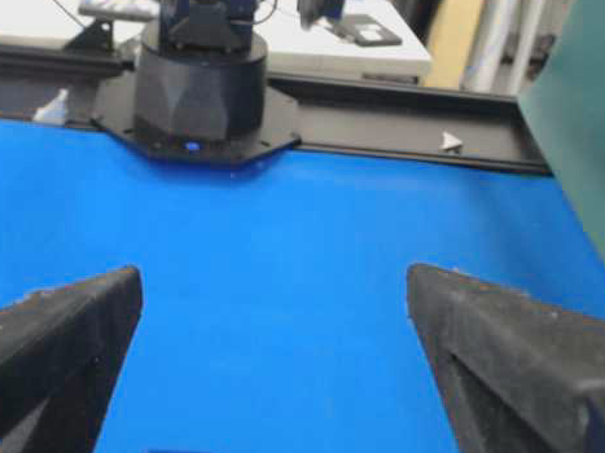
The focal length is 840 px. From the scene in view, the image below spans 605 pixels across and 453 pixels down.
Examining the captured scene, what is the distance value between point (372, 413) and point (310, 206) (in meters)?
0.245

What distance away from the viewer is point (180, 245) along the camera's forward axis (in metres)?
0.666

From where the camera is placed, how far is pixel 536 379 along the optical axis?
107mm

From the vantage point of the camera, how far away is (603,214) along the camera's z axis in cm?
75.9

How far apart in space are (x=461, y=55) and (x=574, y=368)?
294.7 centimetres

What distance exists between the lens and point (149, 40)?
0.778 meters

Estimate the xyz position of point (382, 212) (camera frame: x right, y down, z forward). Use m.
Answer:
(0.071, -0.012, 0.751)

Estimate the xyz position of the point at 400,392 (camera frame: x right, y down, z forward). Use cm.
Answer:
(6.6, 11.2, 56.4)

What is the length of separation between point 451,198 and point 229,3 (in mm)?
271

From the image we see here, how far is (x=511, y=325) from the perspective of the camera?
11.5cm

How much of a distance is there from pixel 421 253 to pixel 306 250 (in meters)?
0.099

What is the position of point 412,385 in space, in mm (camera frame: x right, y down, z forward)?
(75, 108, 573)

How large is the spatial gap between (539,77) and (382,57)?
11.43 inches

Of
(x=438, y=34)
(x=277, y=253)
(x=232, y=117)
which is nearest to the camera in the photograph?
(x=277, y=253)

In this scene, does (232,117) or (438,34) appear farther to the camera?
(438,34)

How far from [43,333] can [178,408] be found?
1.375ft

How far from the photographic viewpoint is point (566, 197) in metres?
0.834

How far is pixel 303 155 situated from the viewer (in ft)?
2.669

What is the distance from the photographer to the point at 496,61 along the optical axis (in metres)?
2.985

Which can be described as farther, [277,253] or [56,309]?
[277,253]

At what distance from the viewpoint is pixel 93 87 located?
0.885 meters

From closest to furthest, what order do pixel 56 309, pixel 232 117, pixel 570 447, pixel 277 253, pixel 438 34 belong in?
pixel 570 447 < pixel 56 309 < pixel 277 253 < pixel 232 117 < pixel 438 34

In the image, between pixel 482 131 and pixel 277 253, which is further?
pixel 482 131
